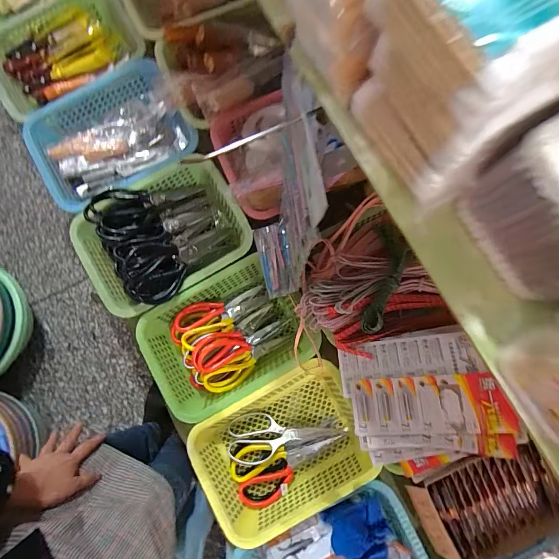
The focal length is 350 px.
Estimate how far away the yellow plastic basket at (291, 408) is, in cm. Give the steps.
Edges: (205, 497), (352, 412)
Real size across the view ≈ 31.2 cm
Apparent size = √((352 - 205)² + (497 - 412)²) = 170 px
Depth = focal length · real size / apparent size = 350 · 31.2 / 170 = 64.2 cm
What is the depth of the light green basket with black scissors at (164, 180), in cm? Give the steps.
Edges: (88, 276), (233, 195)
Real size across the view ≈ 31.7 cm
Apparent size = √((233 - 88)² + (276 - 195)²) = 166 px
Depth = focal length · real size / apparent size = 350 · 31.7 / 166 = 66.8 cm
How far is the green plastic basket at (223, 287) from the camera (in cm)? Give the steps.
Edges: (136, 342), (262, 272)
Real size across the view ≈ 27.7 cm
Apparent size = √((262 - 136)² + (342 - 272)²) = 144 px
Depth = focal length · real size / apparent size = 350 · 27.7 / 144 = 67.3 cm
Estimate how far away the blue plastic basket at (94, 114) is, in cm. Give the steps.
Edges: (44, 184), (178, 110)
Real size across the view ≈ 31.2 cm
Apparent size = √((178 - 44)² + (184 - 110)²) = 153 px
Depth = focal length · real size / apparent size = 350 · 31.2 / 153 = 71.4 cm
